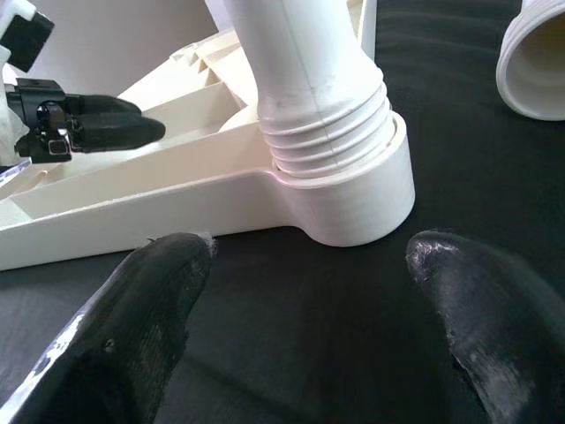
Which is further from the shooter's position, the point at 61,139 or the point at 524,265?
the point at 61,139

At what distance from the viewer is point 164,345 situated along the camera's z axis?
0.073 m

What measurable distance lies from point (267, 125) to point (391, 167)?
0.152 ft

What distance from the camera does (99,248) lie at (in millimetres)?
224

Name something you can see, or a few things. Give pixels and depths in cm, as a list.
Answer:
- socket (349, 189): 12.7 cm

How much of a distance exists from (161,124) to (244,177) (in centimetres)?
20.4

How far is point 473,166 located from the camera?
6.35 inches

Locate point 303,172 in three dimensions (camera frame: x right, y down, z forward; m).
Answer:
(0.007, -0.014, 0.128)

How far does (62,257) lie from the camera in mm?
243

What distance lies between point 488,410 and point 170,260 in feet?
0.231

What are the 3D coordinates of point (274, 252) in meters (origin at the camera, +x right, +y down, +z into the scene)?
(-0.005, 0.019, 0.172)

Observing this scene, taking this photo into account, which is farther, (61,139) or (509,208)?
(61,139)

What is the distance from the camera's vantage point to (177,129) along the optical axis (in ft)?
1.077

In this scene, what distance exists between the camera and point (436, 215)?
0.148 meters

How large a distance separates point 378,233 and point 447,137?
76 mm

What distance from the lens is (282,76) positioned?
111 mm

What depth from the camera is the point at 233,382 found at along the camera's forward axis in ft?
0.427
